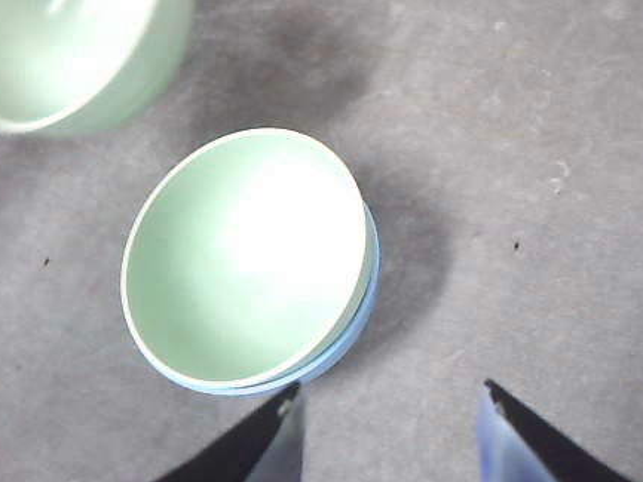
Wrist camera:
1. For the TCP to reach the green bowl at pixel 66,45, what translation is needed in the TCP frame? (in cm) Digits only. Count left and down and forward as positive.
[+19.5, -5.2, +31.0]
